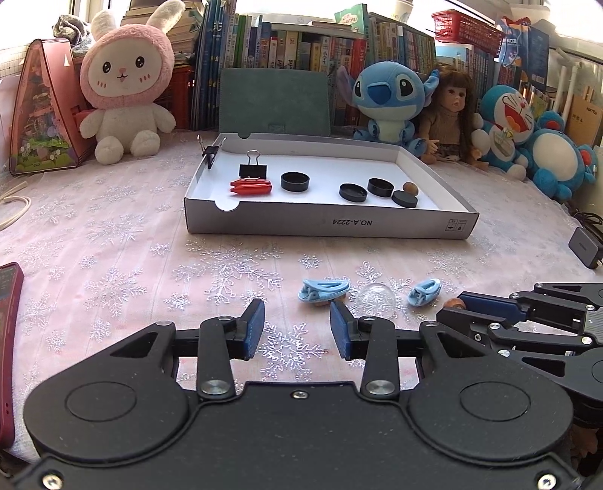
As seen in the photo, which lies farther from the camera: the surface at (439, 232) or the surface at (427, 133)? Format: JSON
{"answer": "surface at (427, 133)"}
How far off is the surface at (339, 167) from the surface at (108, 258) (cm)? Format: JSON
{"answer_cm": 33.1}
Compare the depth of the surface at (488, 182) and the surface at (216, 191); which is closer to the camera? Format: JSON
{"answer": "surface at (216, 191)"}
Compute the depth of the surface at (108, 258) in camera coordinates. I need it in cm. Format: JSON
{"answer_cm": 20.0}
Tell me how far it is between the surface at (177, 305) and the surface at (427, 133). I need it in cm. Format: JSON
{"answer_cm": 57.5}
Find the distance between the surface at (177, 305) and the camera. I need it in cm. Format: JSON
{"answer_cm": 17.5}
